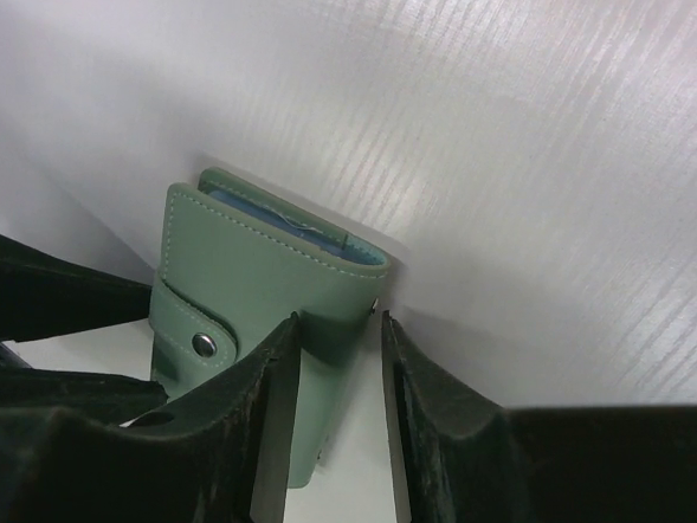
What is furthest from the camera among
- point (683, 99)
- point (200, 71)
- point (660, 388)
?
point (200, 71)

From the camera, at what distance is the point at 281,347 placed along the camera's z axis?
0.12m

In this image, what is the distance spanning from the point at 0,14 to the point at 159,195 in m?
0.10

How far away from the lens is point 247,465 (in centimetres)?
7.8

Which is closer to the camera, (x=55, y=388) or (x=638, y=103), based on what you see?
(x=638, y=103)

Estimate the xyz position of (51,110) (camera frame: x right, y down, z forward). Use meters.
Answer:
(-0.121, -0.062, 0.191)

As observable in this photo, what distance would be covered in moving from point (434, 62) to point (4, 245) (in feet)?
0.49

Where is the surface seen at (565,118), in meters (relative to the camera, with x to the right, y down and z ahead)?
(0.054, -0.036, 0.115)

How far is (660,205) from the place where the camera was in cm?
11.2

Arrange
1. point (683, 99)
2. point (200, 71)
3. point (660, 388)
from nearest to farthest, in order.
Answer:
point (683, 99), point (660, 388), point (200, 71)

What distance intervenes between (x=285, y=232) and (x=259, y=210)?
19mm

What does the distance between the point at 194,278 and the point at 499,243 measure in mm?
100

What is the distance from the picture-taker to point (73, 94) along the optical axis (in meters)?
0.18

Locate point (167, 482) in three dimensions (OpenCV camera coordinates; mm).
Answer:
(-20, 24, 50)

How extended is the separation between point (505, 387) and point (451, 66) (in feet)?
0.32

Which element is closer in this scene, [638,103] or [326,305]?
[638,103]

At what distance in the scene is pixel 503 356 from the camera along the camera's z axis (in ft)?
0.47

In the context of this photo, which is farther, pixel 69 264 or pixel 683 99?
pixel 69 264

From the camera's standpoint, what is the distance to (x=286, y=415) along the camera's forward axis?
118 millimetres

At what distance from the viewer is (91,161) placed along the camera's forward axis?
19.1 cm

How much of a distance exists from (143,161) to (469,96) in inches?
4.87

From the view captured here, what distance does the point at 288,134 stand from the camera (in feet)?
0.49

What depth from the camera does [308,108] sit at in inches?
5.66
